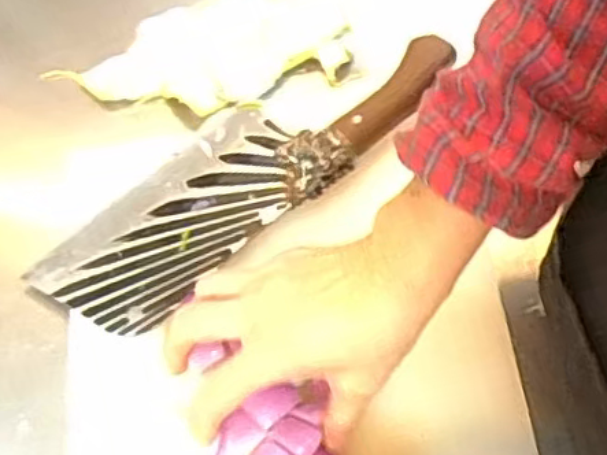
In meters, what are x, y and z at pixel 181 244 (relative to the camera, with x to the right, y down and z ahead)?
(-0.078, 0.011, 0.521)

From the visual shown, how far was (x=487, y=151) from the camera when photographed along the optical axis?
1.165 ft

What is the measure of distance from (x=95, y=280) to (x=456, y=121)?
264 millimetres

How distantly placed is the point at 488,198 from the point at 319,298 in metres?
0.099

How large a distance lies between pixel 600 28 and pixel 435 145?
0.270 feet

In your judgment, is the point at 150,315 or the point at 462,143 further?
the point at 150,315

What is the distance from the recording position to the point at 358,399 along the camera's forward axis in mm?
430

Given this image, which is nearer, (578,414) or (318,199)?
(578,414)

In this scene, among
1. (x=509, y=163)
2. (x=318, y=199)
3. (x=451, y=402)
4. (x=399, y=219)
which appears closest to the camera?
(x=509, y=163)

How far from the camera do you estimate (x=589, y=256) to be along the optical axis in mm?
365

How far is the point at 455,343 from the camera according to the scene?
19.16 inches

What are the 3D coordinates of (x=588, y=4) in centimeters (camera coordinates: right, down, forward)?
(11.5, -8.9, 32.5)

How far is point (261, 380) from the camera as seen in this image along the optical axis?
1.346 feet

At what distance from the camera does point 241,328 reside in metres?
0.421

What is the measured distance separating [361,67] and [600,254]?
0.292 m

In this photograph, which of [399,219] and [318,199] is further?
[318,199]

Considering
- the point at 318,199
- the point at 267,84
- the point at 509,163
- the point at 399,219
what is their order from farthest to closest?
1. the point at 267,84
2. the point at 318,199
3. the point at 399,219
4. the point at 509,163

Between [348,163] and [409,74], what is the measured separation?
0.244ft

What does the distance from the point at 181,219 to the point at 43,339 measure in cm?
11.7

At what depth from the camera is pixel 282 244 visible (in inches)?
20.31

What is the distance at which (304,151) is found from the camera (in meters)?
0.533

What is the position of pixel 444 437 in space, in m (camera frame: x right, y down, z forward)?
(0.080, 0.120, 0.463)

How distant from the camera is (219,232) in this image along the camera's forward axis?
52.2 cm
